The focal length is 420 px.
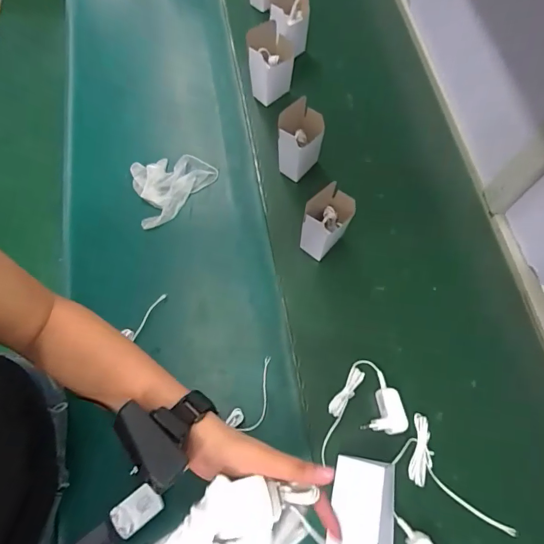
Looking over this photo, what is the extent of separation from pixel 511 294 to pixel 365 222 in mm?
265

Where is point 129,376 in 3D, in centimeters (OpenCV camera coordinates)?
(-12.9, 9.5, 37.5)

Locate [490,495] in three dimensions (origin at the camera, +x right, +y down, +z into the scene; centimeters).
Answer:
(29.7, 30.4, 56.5)

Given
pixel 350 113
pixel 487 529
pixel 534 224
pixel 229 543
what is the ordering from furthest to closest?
pixel 350 113 → pixel 534 224 → pixel 487 529 → pixel 229 543

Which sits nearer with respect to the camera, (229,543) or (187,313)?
(229,543)

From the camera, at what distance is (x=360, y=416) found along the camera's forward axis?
0.61 meters

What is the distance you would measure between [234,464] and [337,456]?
271mm

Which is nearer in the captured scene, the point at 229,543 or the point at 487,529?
the point at 229,543

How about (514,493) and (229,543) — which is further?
(514,493)

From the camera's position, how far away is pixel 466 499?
0.57 metres

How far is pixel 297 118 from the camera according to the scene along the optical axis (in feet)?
2.21

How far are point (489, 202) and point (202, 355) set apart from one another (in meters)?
0.57

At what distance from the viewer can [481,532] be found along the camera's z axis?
1.809 feet

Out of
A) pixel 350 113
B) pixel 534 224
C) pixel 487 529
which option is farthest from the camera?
pixel 350 113

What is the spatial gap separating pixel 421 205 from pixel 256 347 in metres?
0.38

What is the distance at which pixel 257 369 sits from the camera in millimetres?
636

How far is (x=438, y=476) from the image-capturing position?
1.895ft

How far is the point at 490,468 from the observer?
579mm

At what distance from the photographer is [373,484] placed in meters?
0.53

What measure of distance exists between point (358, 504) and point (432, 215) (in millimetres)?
471

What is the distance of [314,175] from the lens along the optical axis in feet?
2.57

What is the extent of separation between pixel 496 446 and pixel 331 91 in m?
0.72

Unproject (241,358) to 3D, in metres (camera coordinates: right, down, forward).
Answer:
(-0.047, 0.134, 0.646)
